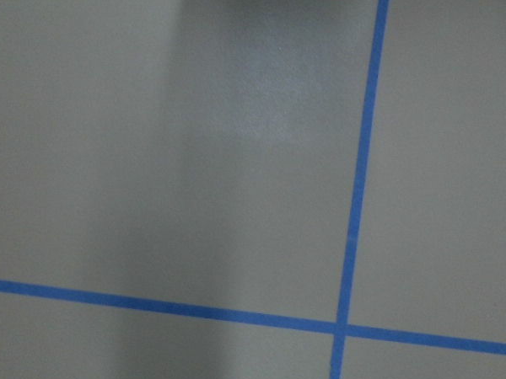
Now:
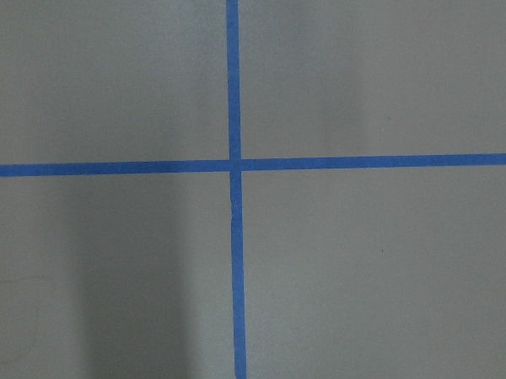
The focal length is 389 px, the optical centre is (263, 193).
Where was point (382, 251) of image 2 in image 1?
out of view
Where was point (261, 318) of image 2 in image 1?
out of view
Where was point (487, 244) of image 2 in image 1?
out of view
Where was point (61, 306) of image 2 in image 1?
out of view
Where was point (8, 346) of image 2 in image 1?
out of view
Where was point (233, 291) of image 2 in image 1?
out of view
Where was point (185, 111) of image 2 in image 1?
[258, 228]
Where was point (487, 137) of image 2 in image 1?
out of view
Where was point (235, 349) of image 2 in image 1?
out of view
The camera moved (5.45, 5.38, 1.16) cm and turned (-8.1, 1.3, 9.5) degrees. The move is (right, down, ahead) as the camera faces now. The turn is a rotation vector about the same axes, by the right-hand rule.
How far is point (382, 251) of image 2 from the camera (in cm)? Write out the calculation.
In image 1: out of view, so can't triangulate
Estimated depth ≈ 34.4 cm
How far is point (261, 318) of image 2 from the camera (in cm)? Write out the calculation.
In image 1: out of view, so can't triangulate
Estimated depth ≈ 34.0 cm
